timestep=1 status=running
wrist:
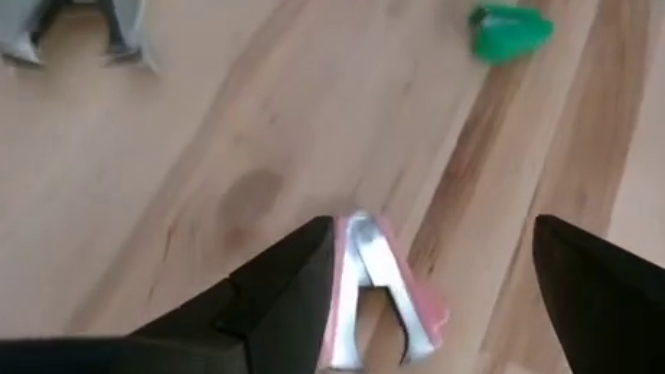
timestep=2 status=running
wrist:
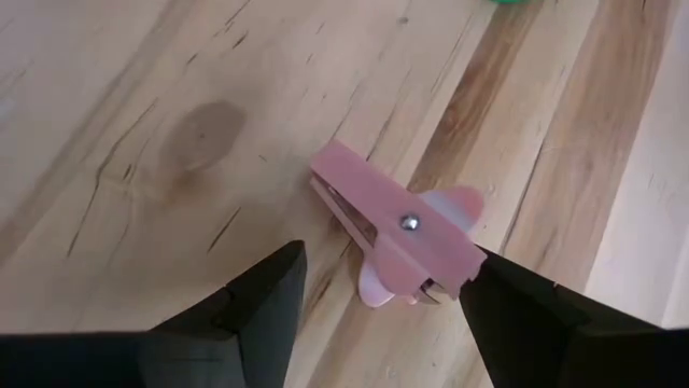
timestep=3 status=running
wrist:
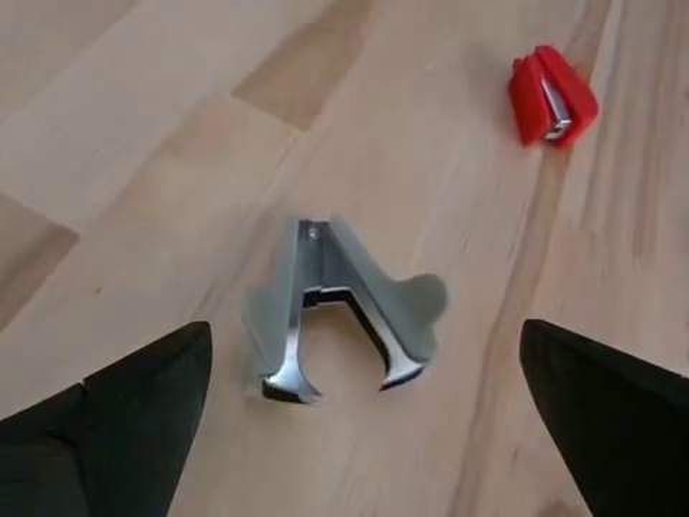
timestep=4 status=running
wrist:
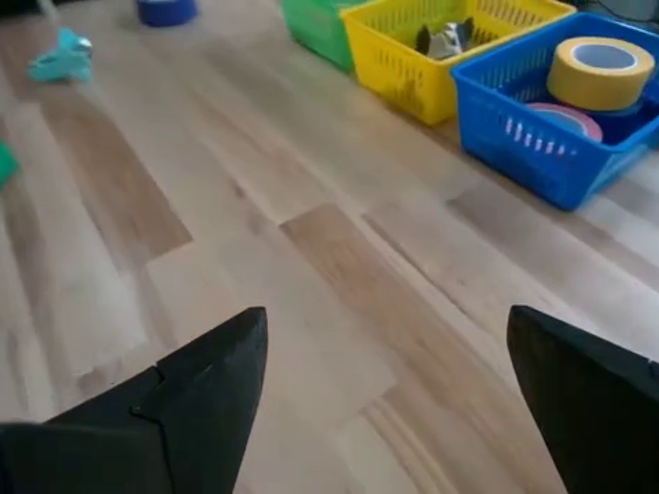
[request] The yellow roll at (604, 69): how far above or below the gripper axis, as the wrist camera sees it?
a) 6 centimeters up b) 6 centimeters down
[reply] a
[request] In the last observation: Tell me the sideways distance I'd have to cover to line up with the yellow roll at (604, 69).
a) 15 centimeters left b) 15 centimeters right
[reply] b
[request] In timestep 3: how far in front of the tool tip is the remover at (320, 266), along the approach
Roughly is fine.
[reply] 3 centimeters.
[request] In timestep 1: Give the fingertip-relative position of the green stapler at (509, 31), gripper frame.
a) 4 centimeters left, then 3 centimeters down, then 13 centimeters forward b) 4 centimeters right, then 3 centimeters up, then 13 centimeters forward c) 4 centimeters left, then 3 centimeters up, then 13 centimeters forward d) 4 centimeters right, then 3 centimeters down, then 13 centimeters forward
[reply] b
